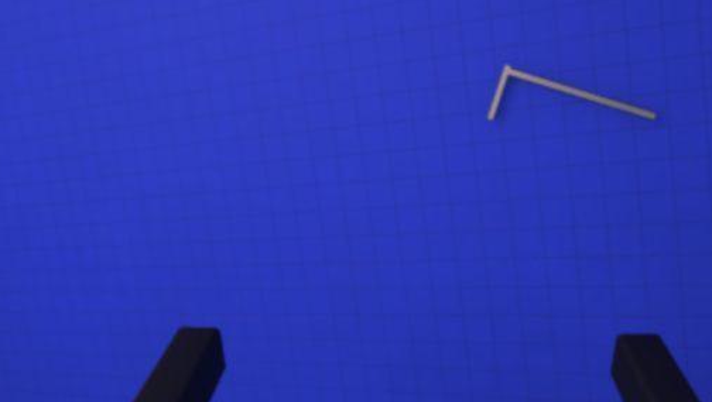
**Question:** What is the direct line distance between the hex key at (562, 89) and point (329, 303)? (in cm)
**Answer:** About 12.3 centimeters.

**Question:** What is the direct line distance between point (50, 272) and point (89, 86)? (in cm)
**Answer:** About 9.6 centimeters.

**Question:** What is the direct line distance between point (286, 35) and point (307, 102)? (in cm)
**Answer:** About 2.7 centimeters.

